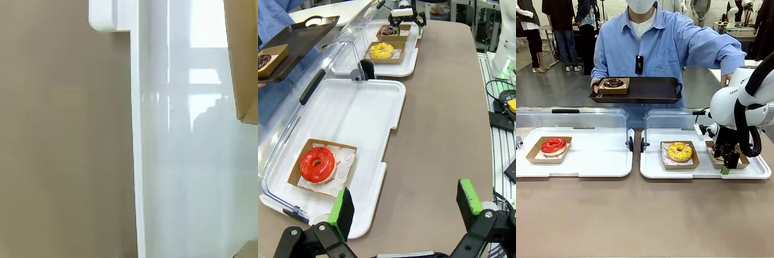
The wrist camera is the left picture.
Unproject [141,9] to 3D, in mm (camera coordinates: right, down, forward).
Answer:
(4, -46, 139)

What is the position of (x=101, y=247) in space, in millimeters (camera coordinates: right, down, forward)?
(-15, 60, 187)

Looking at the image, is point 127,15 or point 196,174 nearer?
point 127,15

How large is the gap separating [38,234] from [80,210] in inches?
1.26

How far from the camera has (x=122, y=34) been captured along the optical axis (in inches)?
6.48

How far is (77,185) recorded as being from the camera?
0.184 meters

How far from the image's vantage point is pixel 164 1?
0.146 meters

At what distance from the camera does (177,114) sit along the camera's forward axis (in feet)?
0.506

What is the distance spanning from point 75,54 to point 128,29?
0.042m

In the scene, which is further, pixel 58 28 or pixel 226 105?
pixel 58 28

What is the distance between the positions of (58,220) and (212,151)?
0.090 m

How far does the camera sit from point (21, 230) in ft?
0.651

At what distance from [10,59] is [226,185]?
0.121 metres

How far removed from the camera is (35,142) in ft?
0.609

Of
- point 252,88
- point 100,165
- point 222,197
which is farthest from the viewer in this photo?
point 100,165

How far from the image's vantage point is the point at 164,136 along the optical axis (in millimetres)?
156

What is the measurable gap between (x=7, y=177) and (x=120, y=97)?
0.251 ft

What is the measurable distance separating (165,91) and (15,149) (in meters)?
0.087

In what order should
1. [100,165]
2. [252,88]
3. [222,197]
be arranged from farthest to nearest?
[100,165], [222,197], [252,88]

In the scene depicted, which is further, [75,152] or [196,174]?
[75,152]

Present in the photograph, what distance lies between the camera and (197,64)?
0.150 metres

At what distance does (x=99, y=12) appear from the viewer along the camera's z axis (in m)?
0.138

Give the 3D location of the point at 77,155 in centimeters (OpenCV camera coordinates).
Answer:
(-2.5, 1.2, 18.1)
